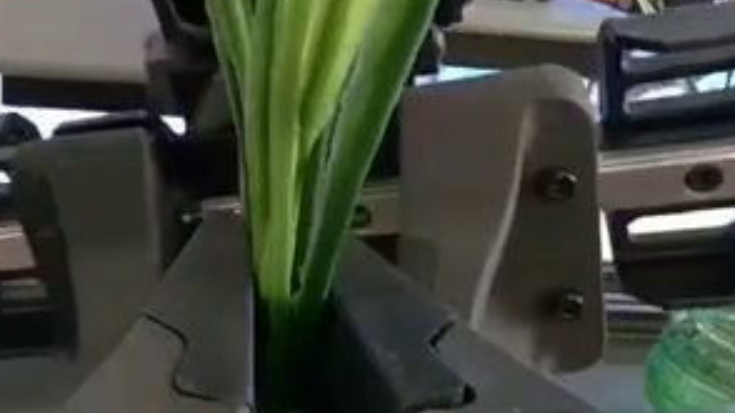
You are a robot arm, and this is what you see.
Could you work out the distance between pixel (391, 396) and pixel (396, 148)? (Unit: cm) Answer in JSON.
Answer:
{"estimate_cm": 7.1}
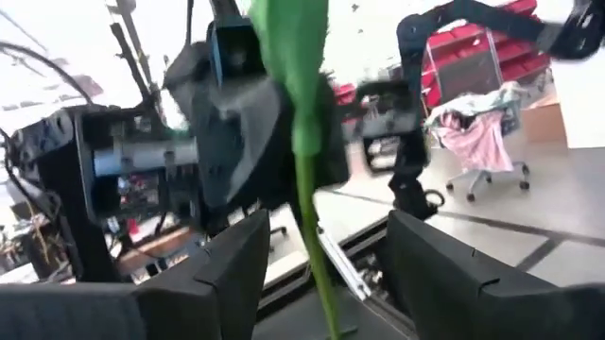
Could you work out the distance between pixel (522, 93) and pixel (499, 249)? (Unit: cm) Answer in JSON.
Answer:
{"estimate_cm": 140.3}
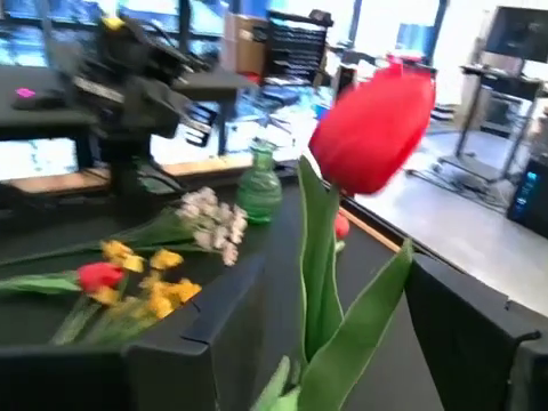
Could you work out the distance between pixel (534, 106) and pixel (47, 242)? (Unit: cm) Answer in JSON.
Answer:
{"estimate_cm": 354.5}
